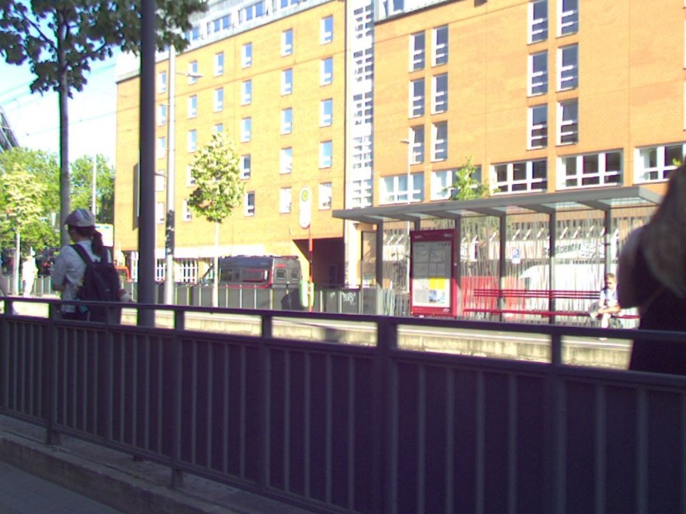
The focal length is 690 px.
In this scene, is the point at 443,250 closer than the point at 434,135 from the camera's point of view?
Yes

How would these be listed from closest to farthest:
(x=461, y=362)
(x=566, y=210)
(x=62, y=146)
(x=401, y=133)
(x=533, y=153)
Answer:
(x=62, y=146)
(x=461, y=362)
(x=566, y=210)
(x=533, y=153)
(x=401, y=133)

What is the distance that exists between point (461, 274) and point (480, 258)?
2.02 feet

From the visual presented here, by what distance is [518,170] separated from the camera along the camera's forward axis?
134 ft

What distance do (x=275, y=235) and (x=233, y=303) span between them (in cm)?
4651

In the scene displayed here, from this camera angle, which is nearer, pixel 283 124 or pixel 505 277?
pixel 505 277

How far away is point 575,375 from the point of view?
10.7 meters

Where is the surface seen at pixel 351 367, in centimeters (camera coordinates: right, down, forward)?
(14, 175, 1134)

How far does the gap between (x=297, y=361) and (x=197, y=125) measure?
4696 cm

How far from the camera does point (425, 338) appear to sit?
43.8 ft

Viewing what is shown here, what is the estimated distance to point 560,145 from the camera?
35.7 metres

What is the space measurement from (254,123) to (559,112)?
931 inches

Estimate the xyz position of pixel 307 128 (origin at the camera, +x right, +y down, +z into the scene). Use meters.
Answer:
(-2.40, -8.59, 47.80)

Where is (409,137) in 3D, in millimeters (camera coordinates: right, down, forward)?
(4036, -7059, 42216)

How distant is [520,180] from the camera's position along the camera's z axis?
122 ft

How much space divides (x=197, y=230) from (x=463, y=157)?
24902 mm

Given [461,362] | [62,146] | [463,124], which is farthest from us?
[463,124]

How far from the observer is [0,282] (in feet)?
29.9

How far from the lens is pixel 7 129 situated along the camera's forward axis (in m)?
20.3

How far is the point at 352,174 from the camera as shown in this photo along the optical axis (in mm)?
45115

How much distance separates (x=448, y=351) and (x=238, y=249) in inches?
1589

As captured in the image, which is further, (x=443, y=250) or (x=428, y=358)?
(x=443, y=250)

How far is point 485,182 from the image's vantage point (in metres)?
38.4
